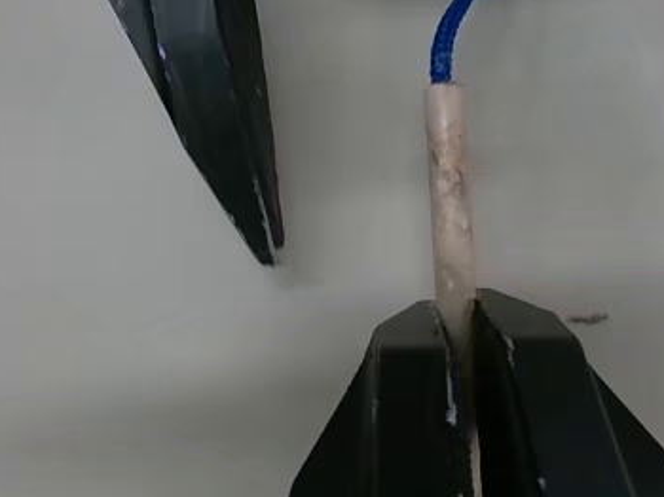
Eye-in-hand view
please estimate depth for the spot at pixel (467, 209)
Roughly 104 millimeters.
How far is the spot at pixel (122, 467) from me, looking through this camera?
Roughly 106 millimeters.
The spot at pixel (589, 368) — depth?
Roughly 72 millimeters.
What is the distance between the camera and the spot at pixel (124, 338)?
Roughly 110 millimeters.
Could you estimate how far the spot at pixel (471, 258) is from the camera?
Roughly 103 millimeters.
